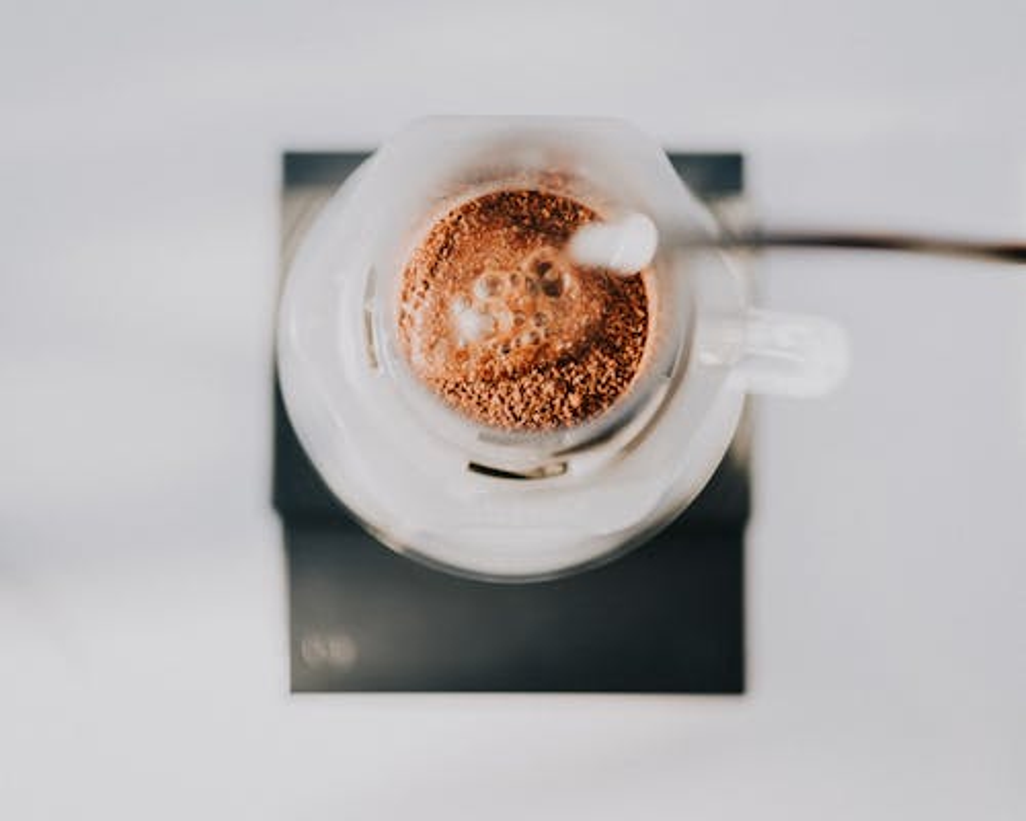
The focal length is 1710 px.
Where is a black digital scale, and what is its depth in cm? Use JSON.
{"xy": [487, 620], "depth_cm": 45.2}
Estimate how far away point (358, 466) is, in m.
0.454
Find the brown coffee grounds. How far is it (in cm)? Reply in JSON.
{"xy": [520, 315], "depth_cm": 43.7}
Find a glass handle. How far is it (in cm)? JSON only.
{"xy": [791, 354], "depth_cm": 45.7}
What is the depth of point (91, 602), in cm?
45.7
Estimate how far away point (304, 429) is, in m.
0.455
